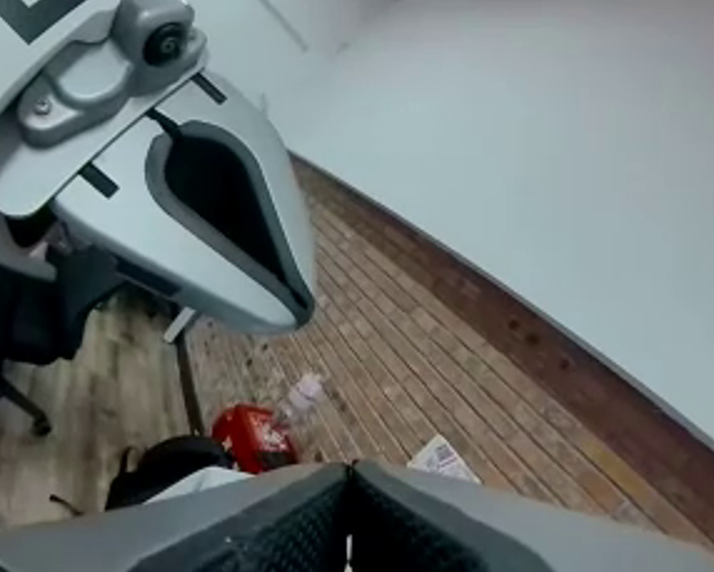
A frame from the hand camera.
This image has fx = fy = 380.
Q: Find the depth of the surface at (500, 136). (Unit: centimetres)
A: 135.6cm.
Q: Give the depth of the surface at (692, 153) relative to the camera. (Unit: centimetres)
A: 86.5cm.
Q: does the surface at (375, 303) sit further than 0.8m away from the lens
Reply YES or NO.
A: YES.
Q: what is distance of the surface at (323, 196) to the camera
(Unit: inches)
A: 85.1in.
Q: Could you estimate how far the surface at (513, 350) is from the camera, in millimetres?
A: 1105mm.
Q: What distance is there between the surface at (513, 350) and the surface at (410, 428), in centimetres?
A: 40.6cm.
